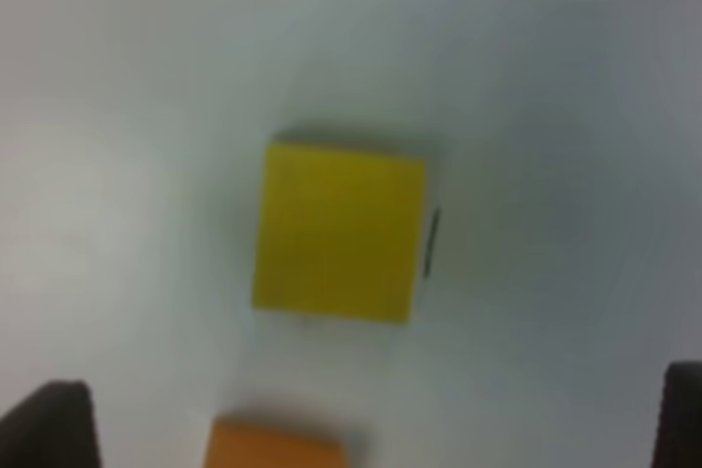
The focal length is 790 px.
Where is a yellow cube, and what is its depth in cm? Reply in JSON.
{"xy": [340, 233], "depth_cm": 19.2}
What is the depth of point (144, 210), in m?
0.225
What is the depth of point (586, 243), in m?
0.234
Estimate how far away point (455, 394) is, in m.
0.236
